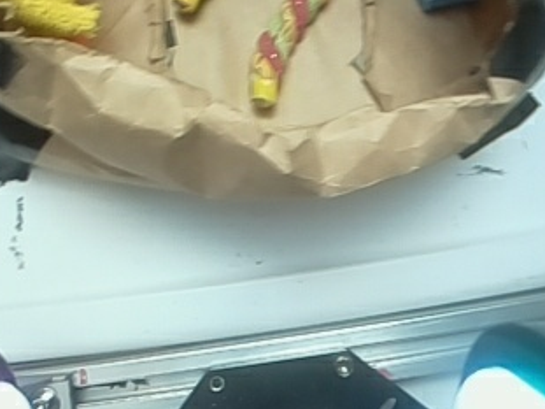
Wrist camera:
In this picture, how far from the camera is pixel (237, 186)? [centimetres] -> 20.9
Check if the paper bag basin at (221, 121) is closer to camera than pixel (291, 88). Return a boolean. If something is missing from the image, reply can't see it. -> True
